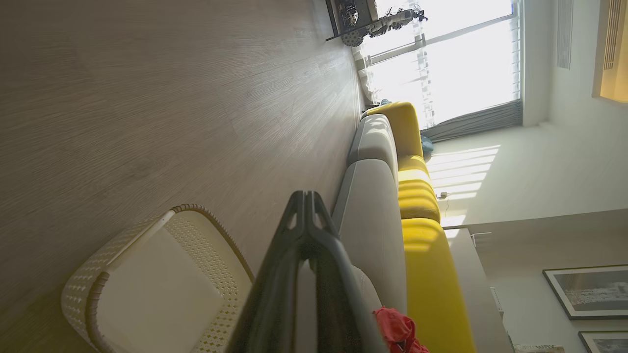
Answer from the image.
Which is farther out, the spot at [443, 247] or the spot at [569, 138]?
the spot at [569, 138]
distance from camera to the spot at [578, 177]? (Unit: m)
2.34 m
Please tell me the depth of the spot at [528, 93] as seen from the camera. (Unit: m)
3.32 m
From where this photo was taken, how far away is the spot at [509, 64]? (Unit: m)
3.30 m
